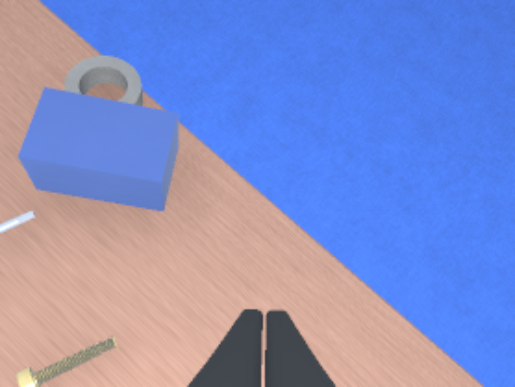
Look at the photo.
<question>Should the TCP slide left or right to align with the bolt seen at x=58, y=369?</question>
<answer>left</answer>
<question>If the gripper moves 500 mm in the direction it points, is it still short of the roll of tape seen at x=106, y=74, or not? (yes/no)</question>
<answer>no</answer>
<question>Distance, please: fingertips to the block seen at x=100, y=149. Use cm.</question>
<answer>18.9 cm</answer>
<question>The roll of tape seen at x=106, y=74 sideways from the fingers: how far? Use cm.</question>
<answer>left 11.5 cm</answer>
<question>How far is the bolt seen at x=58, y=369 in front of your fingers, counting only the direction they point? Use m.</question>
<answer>0.106 m</answer>
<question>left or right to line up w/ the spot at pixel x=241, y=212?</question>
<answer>left</answer>
